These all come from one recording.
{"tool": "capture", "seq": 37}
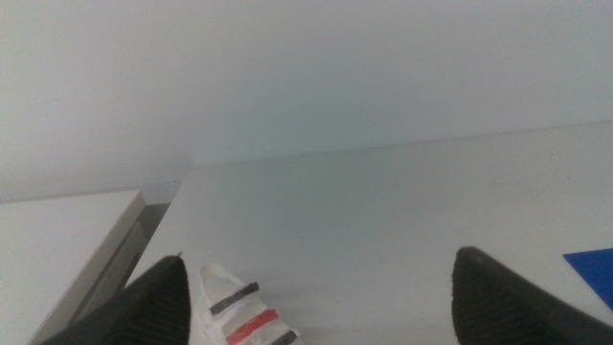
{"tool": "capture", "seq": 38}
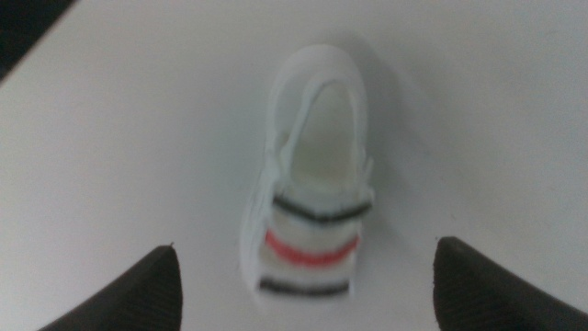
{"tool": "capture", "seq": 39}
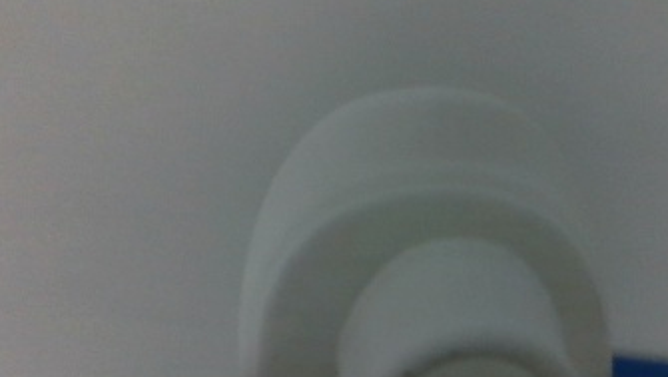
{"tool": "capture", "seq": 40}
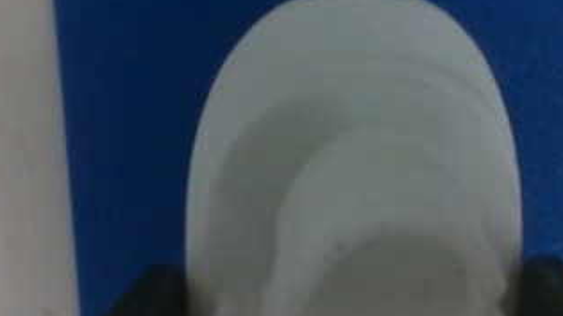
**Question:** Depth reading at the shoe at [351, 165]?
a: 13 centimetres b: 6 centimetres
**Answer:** a

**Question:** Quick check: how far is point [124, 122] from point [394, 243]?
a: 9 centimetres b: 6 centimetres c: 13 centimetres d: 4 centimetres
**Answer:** b

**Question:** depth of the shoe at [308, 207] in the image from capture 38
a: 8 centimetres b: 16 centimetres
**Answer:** b

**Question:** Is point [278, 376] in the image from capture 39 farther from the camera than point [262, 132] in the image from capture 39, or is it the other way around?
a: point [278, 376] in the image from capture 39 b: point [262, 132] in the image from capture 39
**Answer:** b

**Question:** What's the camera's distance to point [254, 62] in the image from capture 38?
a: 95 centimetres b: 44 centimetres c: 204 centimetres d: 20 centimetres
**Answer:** d

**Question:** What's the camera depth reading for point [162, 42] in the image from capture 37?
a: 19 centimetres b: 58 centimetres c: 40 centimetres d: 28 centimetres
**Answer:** b

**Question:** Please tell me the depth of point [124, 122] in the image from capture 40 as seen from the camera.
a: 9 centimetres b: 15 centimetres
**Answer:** b

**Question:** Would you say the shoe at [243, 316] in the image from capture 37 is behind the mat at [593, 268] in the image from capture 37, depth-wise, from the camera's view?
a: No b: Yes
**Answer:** a

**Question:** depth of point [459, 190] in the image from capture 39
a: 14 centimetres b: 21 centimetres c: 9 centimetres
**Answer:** a

